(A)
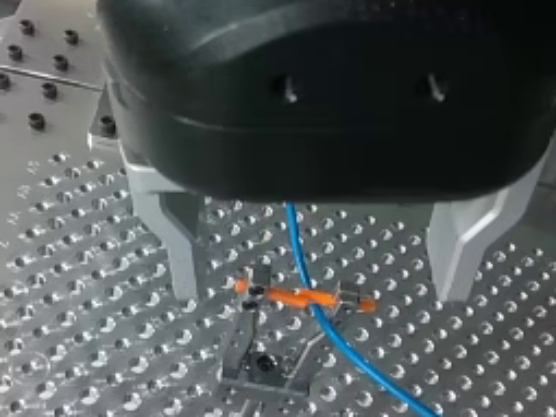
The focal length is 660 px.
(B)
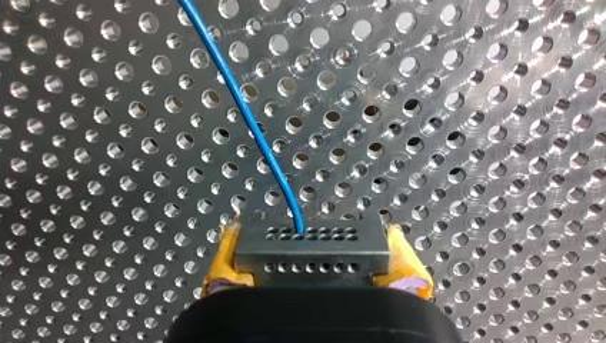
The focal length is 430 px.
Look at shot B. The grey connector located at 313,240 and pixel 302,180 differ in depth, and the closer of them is the grey connector located at 313,240.
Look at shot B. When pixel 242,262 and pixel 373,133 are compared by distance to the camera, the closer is pixel 242,262.
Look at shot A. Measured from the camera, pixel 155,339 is 13 inches away.
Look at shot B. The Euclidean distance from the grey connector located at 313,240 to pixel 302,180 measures 5 inches.
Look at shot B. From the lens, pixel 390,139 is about 9 inches away.
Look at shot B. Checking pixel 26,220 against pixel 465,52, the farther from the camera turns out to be pixel 26,220.
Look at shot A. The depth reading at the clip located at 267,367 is 8 inches.
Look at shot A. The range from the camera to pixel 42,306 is 13 inches.
